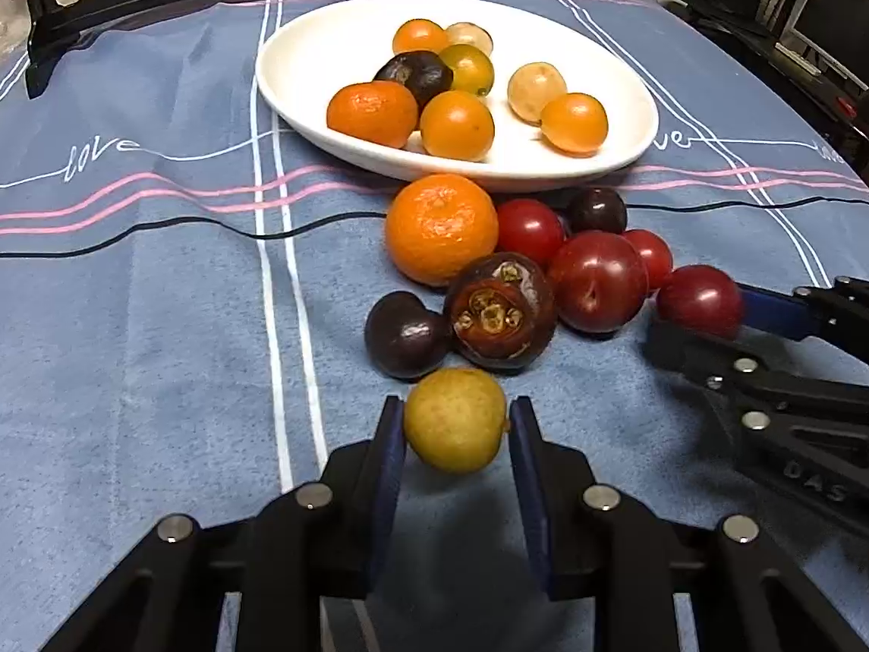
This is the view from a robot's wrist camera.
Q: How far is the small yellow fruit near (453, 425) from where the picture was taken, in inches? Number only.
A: 4.1
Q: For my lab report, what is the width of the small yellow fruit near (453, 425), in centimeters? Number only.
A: 2.5
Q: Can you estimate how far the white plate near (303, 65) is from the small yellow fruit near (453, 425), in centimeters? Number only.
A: 26.5
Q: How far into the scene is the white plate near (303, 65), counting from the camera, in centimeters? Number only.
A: 27.2
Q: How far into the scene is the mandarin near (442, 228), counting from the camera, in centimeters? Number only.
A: 17.4
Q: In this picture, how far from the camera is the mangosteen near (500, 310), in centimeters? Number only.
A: 16.0
